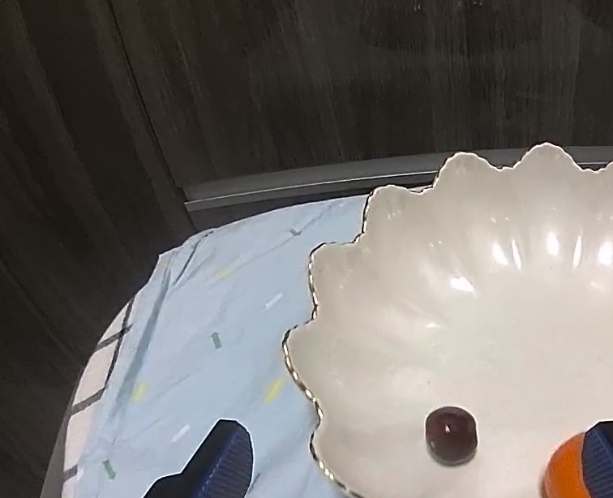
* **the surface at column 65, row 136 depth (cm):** 57.3
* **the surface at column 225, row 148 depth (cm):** 56.9
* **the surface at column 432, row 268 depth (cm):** 31.1
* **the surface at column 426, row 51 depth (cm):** 46.4
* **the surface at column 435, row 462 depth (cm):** 23.0
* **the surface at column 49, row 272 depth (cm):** 74.6
